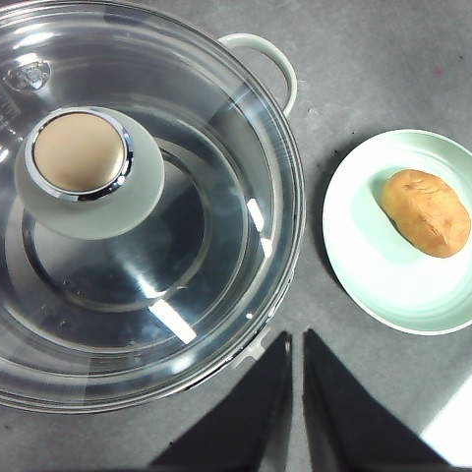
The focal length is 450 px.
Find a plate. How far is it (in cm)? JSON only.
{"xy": [416, 292], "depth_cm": 44.7}
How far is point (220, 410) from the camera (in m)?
0.07
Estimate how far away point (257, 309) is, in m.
0.27
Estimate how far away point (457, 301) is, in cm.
45.1
